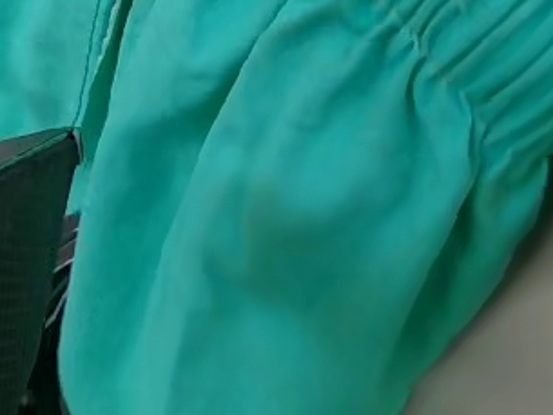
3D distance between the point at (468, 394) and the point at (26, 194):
7.3 centimetres
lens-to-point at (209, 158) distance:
12.1 centimetres
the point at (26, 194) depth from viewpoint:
8.4 centimetres
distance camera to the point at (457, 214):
9.6 centimetres
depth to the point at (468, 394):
11.5 centimetres
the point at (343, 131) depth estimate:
9.9 centimetres
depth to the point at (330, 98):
9.9 centimetres
